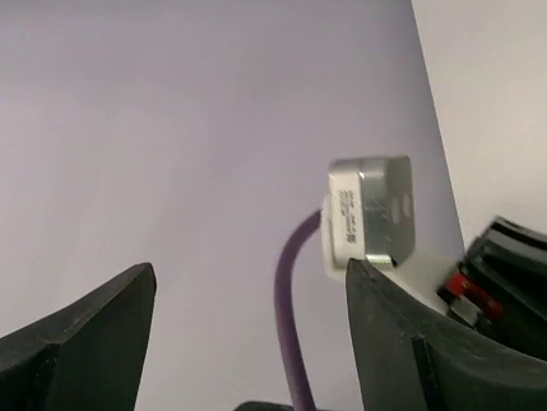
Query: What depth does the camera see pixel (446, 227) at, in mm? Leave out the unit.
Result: 696
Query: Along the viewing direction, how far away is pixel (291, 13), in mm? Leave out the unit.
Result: 704
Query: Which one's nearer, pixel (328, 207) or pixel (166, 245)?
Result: pixel (328, 207)
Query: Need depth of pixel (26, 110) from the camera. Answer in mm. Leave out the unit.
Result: 710
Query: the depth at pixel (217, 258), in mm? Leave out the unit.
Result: 706
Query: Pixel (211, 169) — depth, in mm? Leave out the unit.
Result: 707
